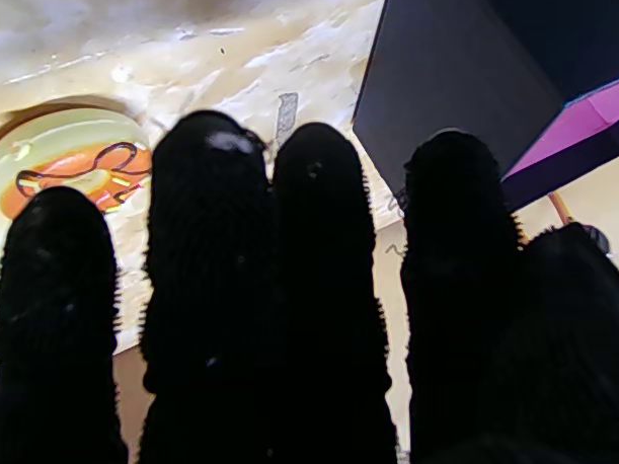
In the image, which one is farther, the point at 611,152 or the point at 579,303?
the point at 611,152

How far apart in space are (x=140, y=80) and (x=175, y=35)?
2.0 centimetres

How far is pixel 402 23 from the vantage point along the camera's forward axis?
185 mm

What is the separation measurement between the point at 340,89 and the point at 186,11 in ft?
0.31

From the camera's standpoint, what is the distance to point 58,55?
0.486 ft

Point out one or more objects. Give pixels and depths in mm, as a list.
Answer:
- mini donut (65, 157): 161 mm
- box (596, 17): 138 mm

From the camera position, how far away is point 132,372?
441 millimetres

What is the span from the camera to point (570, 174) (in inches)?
10.36

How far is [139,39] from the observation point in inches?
6.10

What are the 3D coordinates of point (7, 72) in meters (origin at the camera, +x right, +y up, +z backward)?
(-0.076, 0.041, -0.146)

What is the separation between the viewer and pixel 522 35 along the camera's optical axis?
0.444 feet

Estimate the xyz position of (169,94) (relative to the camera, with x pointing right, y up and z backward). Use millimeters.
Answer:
(-45, 45, -184)

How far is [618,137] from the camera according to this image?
0.876 ft

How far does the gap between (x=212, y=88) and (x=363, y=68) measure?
6.9 cm

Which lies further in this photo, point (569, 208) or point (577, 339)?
point (569, 208)

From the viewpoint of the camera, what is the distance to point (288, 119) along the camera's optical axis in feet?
0.77
